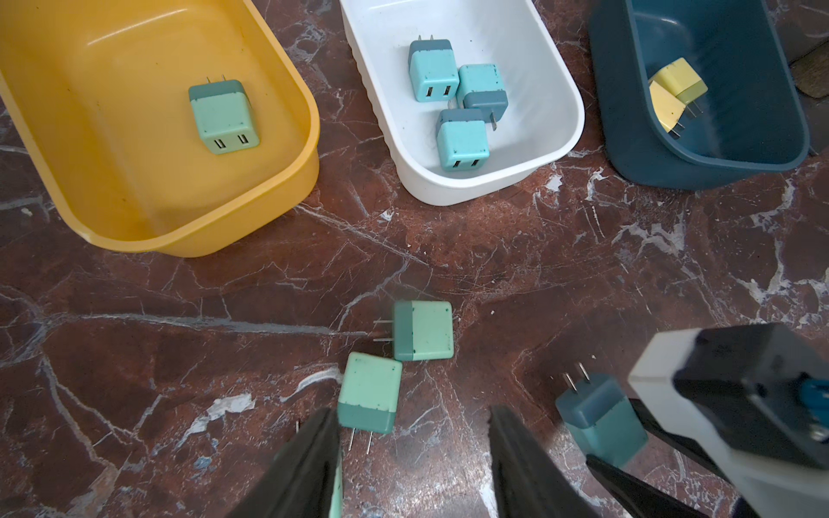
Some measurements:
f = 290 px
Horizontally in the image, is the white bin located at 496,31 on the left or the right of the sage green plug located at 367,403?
Right.
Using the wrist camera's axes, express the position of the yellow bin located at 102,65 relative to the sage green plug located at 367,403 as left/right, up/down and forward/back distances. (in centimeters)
24 cm left, 25 cm up, 5 cm forward.
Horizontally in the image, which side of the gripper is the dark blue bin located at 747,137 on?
Right.
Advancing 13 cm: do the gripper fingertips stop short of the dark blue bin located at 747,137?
Yes.
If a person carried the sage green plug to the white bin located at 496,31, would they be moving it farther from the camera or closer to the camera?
Farther.
